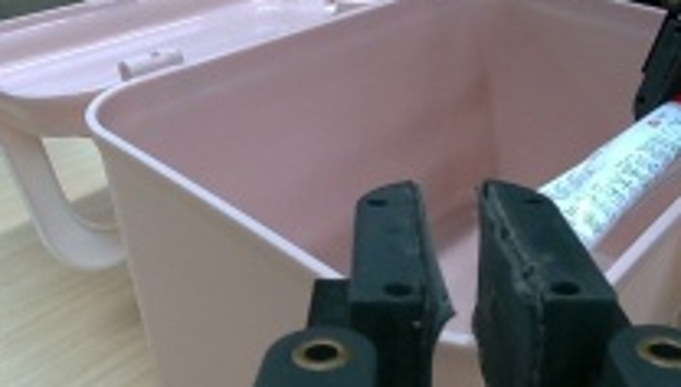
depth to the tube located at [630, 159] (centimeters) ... 21.1
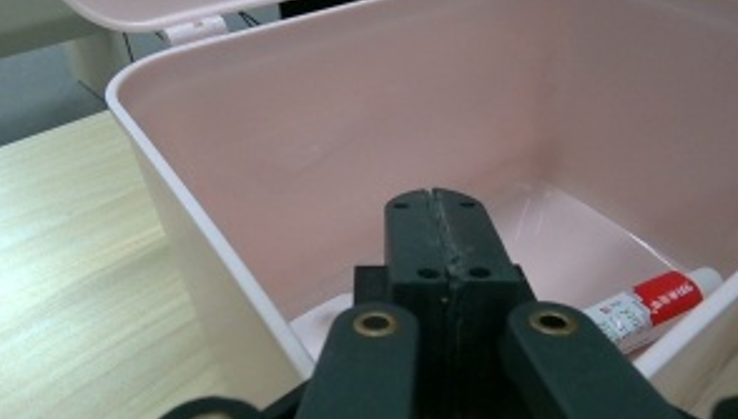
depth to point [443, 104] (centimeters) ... 26.2
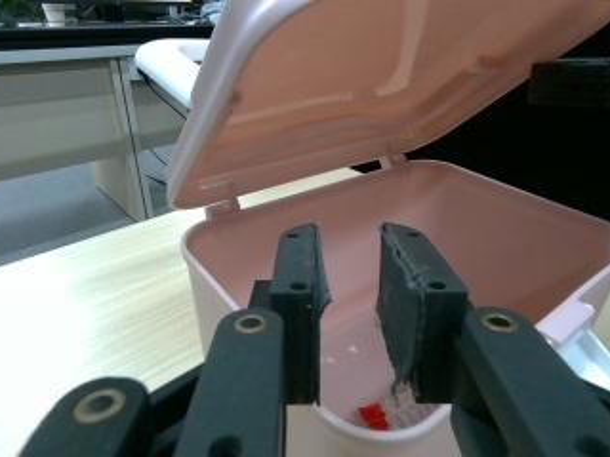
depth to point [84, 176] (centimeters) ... 209.6
